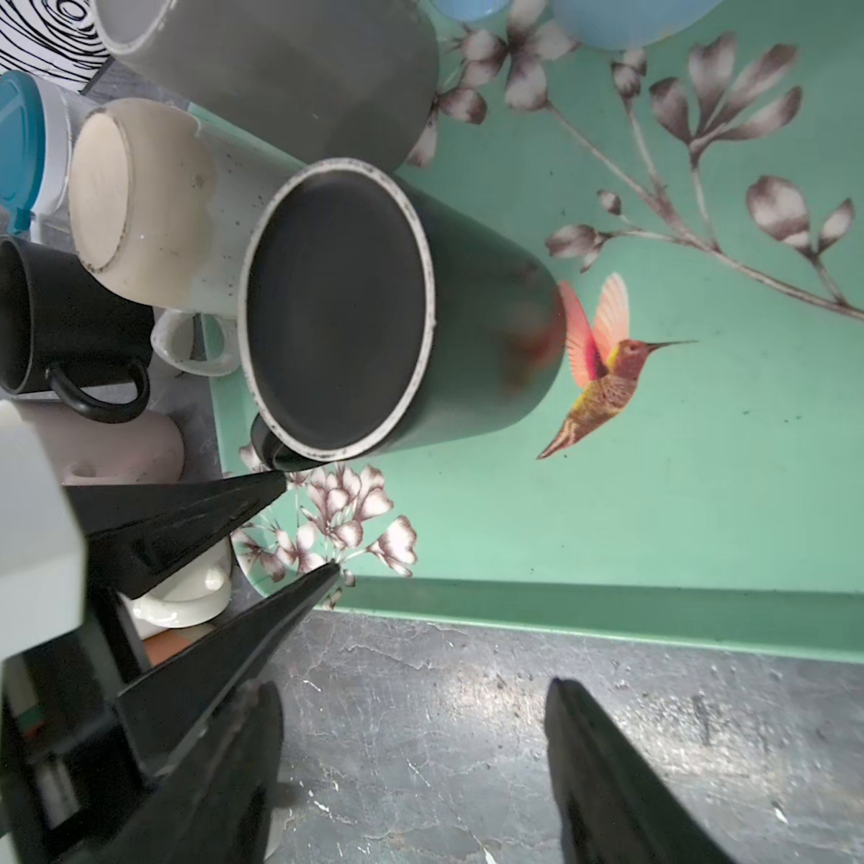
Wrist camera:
Input: Which way should the camera turn, right or left, for the small black mug at [65, 334] to still be visible after whatever is at the centre of the current view has left the frame?
Output: Left.
Input: Seen from the wrist camera, should the robot steer its gripper right or left to retreat from the small black mug at [65, 334]?
Output: Right.
